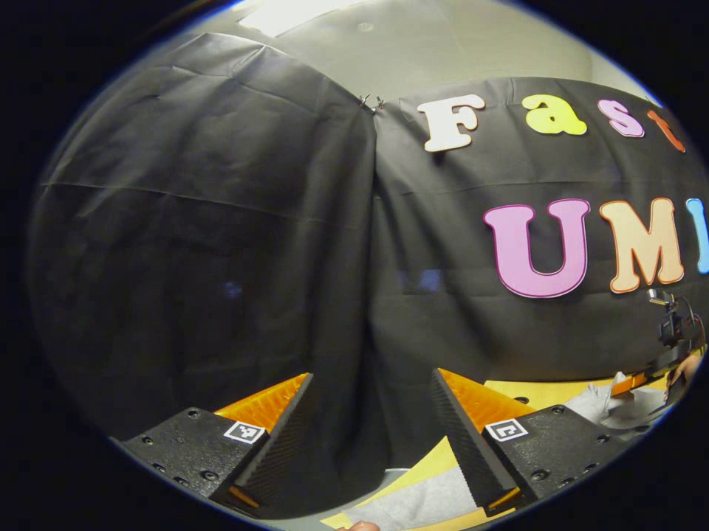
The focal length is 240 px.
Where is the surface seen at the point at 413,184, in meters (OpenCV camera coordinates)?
(0.219, -0.355, 0.833)

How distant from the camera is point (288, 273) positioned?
21.58 inches

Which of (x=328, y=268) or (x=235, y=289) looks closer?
(x=235, y=289)

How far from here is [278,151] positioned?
1.711ft

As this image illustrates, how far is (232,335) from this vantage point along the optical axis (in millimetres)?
421

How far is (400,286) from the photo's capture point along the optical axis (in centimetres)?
83.3

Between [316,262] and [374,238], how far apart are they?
0.326 meters

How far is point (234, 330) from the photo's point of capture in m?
0.427

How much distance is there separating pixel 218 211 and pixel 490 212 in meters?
0.757

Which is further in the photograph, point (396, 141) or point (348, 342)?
point (396, 141)

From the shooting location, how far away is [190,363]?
13.19 inches

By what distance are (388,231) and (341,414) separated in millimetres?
764

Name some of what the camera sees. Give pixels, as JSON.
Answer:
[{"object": "plain pale ceiling", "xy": [416, 51]}]

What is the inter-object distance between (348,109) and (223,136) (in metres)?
0.628

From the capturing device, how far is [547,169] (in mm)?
514

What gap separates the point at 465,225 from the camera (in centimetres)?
71.7

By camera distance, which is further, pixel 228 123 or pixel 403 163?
pixel 403 163

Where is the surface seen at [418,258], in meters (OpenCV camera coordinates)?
(0.226, -0.029, 0.816)
